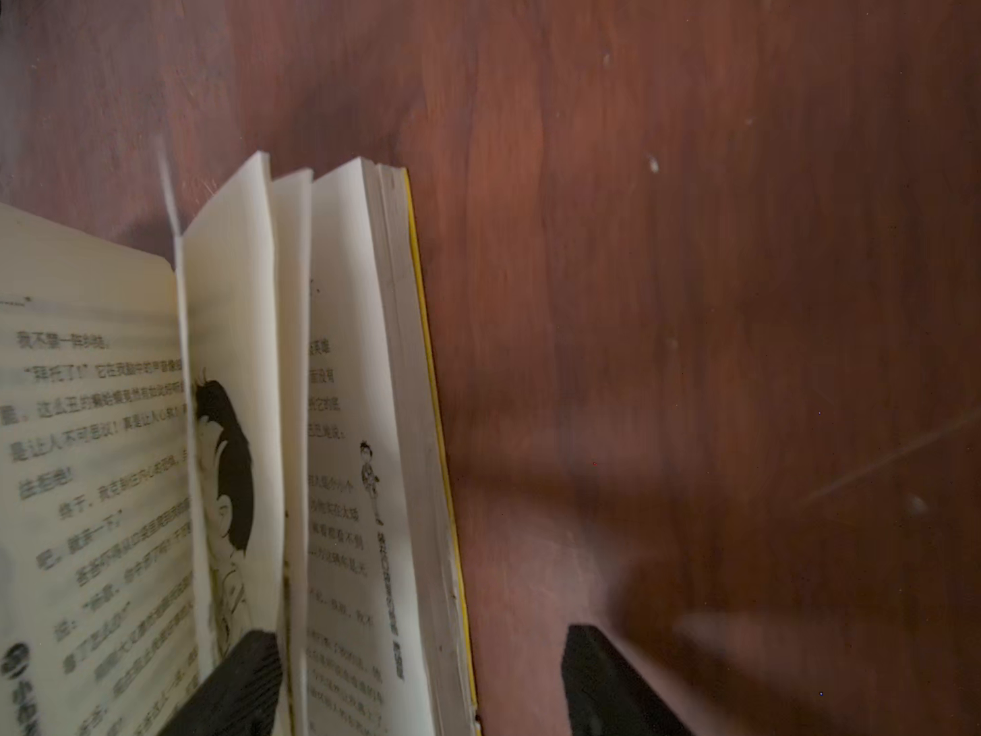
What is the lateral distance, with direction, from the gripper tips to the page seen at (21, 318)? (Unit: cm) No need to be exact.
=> Left: 9 centimeters
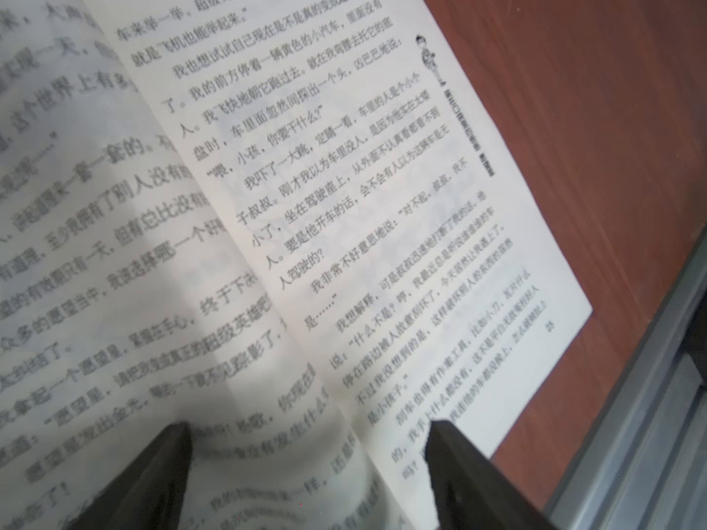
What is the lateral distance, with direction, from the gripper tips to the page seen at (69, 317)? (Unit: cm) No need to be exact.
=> Left: 7 centimeters
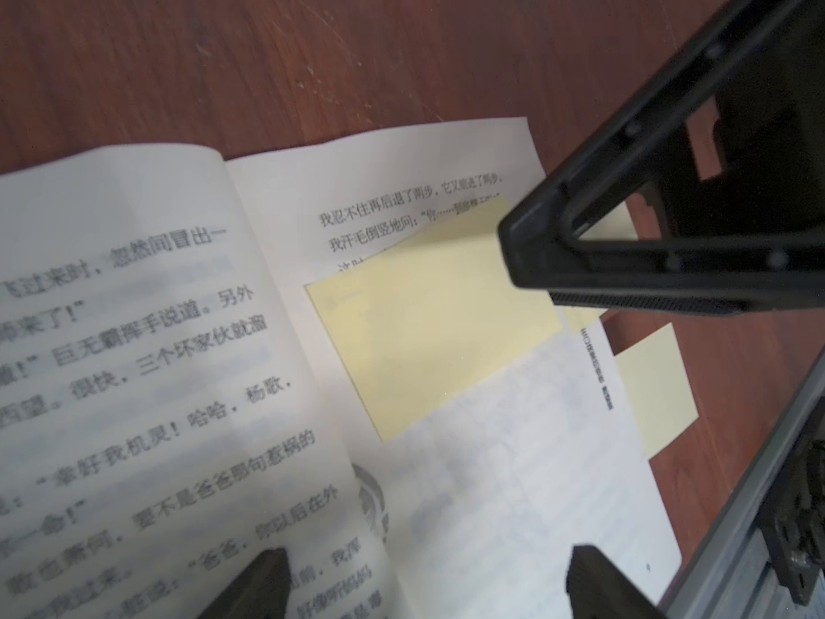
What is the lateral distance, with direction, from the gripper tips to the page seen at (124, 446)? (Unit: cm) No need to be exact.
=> Left: 8 centimeters
